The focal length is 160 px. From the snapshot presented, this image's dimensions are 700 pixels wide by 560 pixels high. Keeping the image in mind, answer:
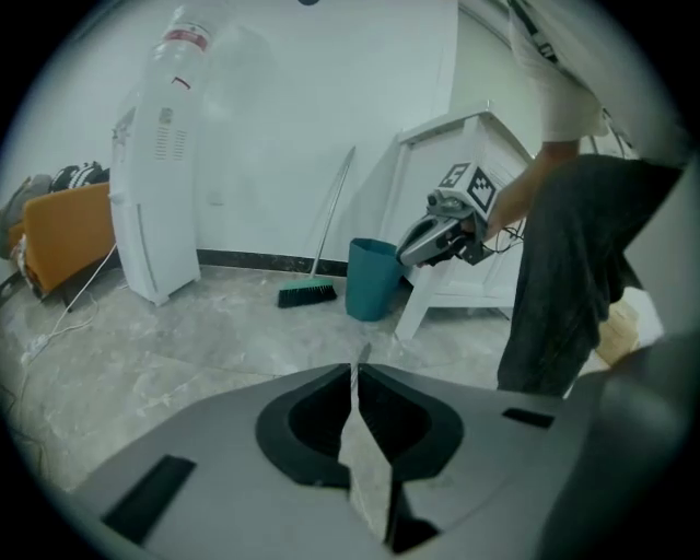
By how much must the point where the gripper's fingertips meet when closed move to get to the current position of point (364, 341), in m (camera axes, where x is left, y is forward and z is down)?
(-0.031, 0.454, 0.167)

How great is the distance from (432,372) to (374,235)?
0.705 metres

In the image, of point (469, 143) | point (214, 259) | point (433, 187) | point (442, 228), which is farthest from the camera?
point (214, 259)

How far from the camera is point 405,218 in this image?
0.671 m

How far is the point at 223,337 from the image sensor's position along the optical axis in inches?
16.78

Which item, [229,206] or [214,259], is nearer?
[229,206]

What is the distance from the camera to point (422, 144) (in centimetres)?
54.3

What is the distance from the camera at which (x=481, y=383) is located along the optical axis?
453mm

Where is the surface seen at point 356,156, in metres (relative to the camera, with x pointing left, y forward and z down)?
(-0.010, 0.676, -0.582)

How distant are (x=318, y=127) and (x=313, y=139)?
6.3 centimetres

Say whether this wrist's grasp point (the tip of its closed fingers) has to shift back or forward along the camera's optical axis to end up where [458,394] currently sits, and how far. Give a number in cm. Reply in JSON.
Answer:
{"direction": "back", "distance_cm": 5.4}

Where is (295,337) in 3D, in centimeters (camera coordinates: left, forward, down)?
(19.1, 51.1, 19.0)

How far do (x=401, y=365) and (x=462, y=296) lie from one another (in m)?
0.342

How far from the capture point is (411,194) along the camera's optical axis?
0.630 m

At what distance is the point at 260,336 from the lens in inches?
18.72

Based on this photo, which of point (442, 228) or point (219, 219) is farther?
point (219, 219)

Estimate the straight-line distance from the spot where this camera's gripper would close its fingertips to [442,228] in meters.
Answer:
0.212

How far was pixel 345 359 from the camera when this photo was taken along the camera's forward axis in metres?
0.478

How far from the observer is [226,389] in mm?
297

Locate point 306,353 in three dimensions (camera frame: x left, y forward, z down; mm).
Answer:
(142, 465, 224)

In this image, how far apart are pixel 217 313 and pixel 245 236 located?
0.439 metres

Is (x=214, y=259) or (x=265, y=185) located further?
(x=214, y=259)

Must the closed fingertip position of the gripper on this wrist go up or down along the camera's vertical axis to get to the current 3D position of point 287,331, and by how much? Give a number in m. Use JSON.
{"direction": "down", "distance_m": 0.123}

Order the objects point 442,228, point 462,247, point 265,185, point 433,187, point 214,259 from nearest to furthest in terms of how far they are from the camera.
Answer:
point 442,228 < point 462,247 < point 433,187 < point 265,185 < point 214,259

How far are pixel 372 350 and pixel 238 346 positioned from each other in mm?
425

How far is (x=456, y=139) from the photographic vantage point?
379 mm

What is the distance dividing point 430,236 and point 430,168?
48.5 cm
